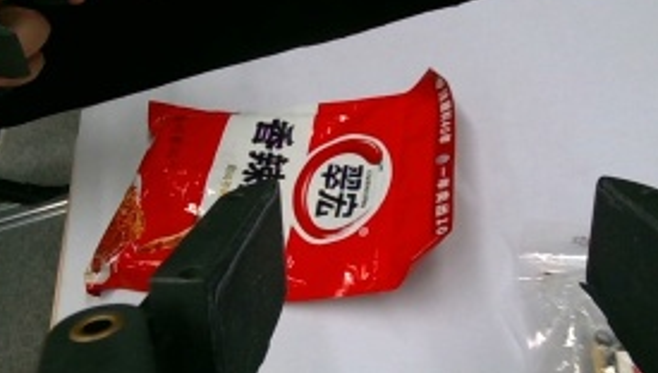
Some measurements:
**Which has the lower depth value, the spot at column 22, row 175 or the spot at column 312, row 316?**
spot at column 312, row 316

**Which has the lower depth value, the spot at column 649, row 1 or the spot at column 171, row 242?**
spot at column 171, row 242

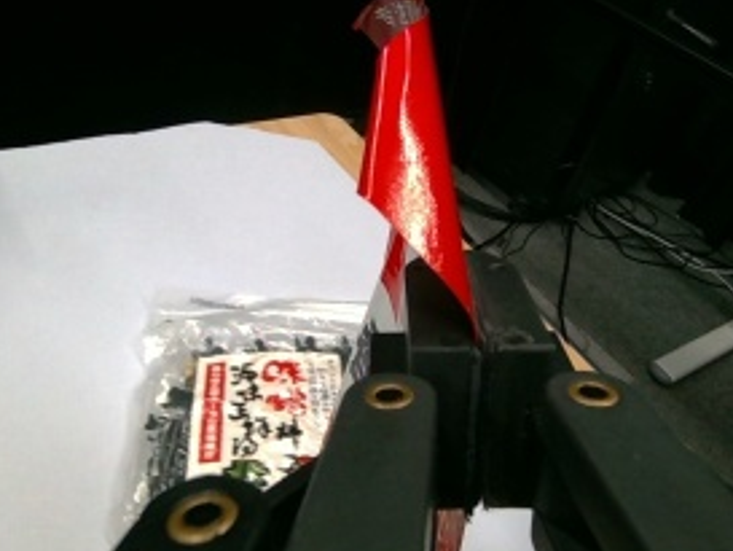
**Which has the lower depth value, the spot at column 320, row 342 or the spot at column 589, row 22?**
spot at column 320, row 342

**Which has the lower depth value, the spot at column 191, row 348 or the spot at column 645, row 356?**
spot at column 191, row 348

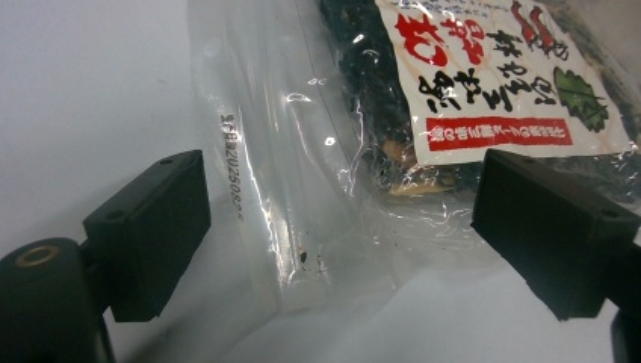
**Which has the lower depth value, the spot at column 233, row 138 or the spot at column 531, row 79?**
spot at column 233, row 138

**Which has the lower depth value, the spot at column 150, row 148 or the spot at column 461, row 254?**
spot at column 150, row 148

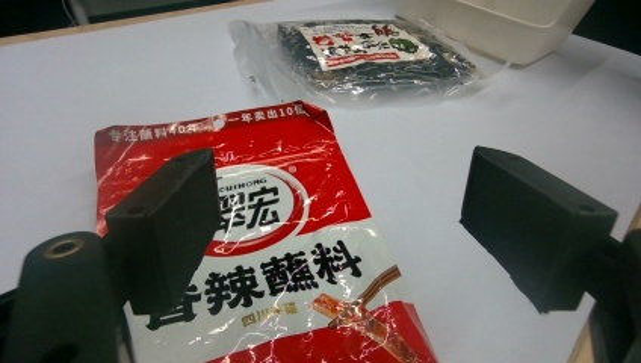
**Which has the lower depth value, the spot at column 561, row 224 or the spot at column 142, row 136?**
spot at column 561, row 224

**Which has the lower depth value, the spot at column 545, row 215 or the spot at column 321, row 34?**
spot at column 545, row 215

